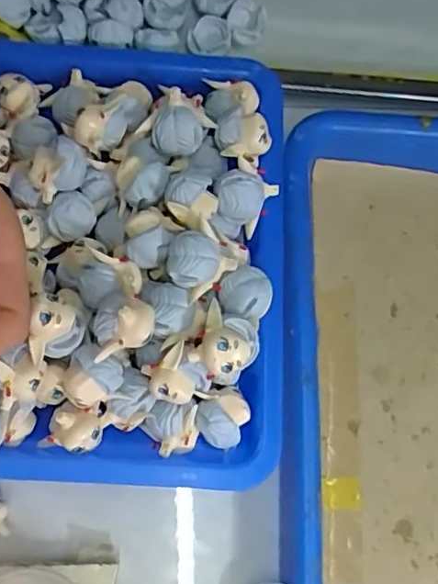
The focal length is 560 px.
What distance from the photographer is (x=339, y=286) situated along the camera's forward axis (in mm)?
296

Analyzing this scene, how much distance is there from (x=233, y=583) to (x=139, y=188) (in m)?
0.188

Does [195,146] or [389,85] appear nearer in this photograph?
[195,146]

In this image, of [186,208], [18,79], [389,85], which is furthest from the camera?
[389,85]

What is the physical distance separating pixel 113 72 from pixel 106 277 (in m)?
0.120

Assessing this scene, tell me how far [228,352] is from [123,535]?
0.345 ft

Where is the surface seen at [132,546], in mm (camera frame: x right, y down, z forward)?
(-41, 120, 251)

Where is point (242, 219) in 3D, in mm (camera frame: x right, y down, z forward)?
(10, -33, 266)

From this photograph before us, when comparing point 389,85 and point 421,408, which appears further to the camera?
point 389,85

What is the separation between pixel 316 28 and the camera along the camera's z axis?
0.342 meters

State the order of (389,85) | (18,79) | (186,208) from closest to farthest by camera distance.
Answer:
1. (186,208)
2. (18,79)
3. (389,85)

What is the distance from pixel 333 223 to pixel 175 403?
0.132 metres

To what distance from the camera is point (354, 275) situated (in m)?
0.299

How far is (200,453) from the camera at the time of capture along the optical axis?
24.9cm

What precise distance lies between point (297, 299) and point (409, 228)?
0.089 m

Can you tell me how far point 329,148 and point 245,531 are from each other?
0.200 metres

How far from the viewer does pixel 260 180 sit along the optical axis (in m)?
0.266

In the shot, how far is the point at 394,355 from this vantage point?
28.8cm

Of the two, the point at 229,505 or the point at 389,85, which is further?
the point at 389,85

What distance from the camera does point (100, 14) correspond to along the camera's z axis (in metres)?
0.305

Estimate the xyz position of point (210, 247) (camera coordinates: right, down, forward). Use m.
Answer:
(-0.004, -0.018, 0.239)

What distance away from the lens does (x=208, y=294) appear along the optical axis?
0.249m

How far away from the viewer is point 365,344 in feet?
0.946
